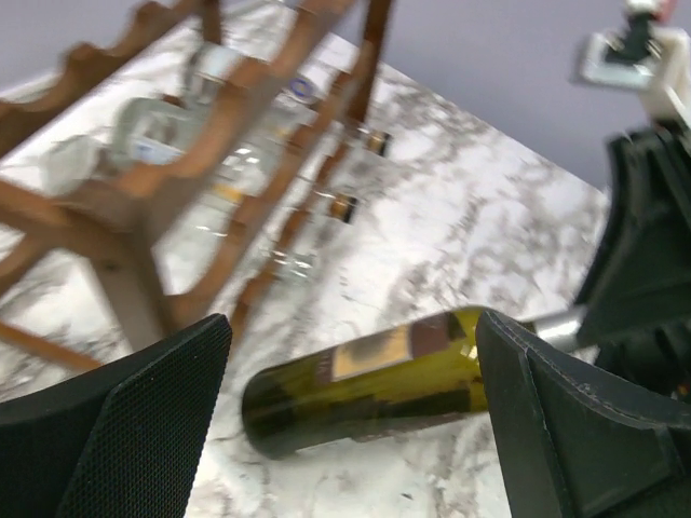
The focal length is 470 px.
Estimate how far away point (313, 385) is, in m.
0.329
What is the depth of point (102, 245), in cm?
18.7
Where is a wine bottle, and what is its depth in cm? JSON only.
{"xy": [394, 382], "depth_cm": 30.9}
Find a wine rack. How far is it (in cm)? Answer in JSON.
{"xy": [105, 220], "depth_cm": 17.2}
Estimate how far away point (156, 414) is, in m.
0.097
